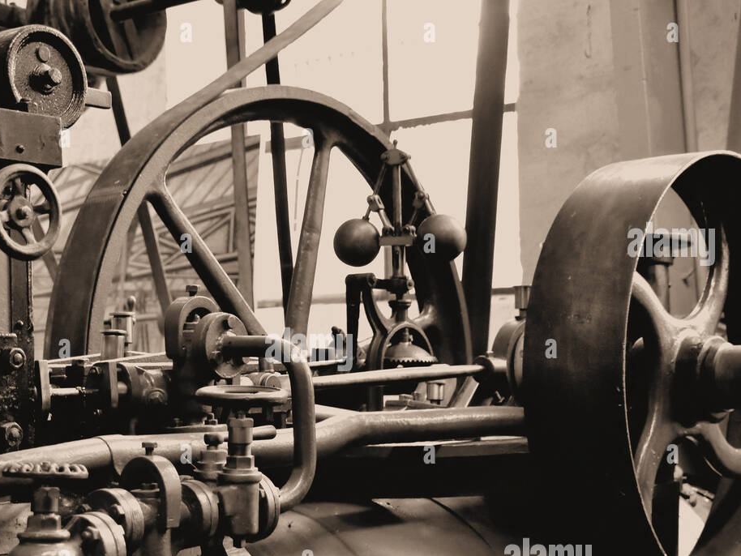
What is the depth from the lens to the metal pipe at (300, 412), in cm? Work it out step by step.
Opposite edges: (229, 334), (293, 507)
Real size across the line of sight ≈ 29.0 cm
Apparent size = √((293 - 229)² + (507 - 334)²) = 184 px
Focal length ≈ 1130 px
Depth = focal length · real size / apparent size = 1130 · 29.0 / 184 = 178.1 cm
